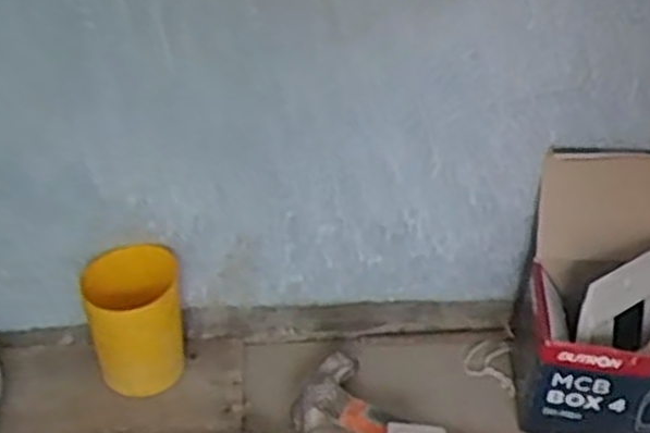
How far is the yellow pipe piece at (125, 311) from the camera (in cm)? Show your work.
Edges: (128, 245), (140, 397)
Actual size ≈ 10.8 cm
Size in pixels = √((140 − 128)² + (397 − 245)²) = 152 px
Focal length ≈ 870 px
Distance = focal length × actual size / size in pixels = 870 × 10.8 / 152 = 61.8 cm
